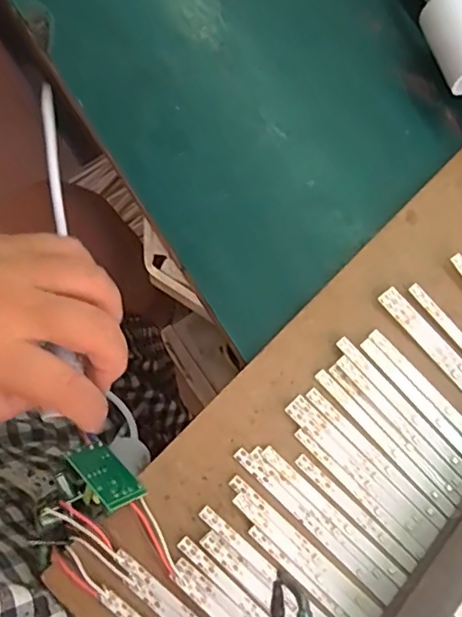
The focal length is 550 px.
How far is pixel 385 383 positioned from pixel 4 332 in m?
0.171

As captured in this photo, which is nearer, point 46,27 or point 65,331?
point 65,331

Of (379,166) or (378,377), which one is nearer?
(378,377)

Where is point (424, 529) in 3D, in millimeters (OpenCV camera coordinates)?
(88, 100, 238)

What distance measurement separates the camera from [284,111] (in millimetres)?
306

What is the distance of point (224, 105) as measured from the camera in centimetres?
30.7

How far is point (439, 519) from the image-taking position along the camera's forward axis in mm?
238

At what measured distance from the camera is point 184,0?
0.329 meters

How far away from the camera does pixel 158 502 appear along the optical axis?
9.70 inches

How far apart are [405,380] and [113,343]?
138 millimetres

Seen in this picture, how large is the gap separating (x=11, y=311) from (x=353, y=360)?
0.154 m

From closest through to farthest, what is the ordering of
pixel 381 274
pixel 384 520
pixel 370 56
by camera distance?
pixel 384 520 < pixel 381 274 < pixel 370 56

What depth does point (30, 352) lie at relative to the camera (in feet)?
0.792

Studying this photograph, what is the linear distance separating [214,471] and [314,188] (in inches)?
5.99

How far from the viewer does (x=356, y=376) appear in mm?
256

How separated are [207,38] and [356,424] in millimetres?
223

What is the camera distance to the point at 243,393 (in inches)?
10.22

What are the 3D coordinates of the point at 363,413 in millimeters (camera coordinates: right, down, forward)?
(63, 50, 254)

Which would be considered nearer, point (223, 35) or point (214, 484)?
point (214, 484)

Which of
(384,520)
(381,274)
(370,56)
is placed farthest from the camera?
(370,56)

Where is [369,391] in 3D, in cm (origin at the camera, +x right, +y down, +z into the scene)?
(6.5, 4.0, 25.4)

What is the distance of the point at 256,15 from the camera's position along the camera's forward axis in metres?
0.324

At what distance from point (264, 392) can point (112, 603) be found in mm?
115
